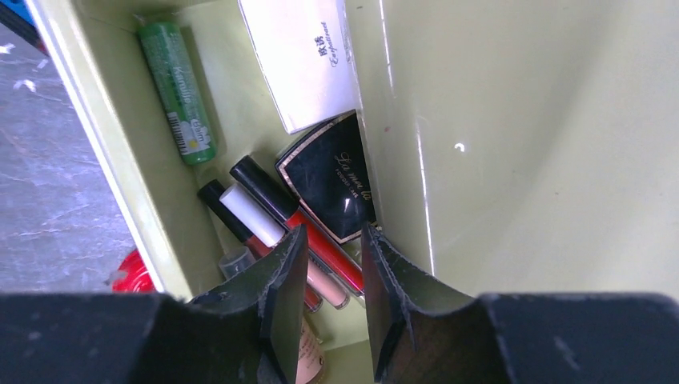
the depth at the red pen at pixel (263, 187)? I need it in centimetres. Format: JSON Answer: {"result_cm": 17.8}
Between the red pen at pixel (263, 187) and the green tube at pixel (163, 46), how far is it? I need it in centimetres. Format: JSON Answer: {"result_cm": 8.1}
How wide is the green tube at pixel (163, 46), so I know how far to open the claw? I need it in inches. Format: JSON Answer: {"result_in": 0.7}
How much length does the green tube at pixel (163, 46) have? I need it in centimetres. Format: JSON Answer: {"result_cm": 6.8}
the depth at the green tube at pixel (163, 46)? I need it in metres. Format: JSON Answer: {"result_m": 0.163}
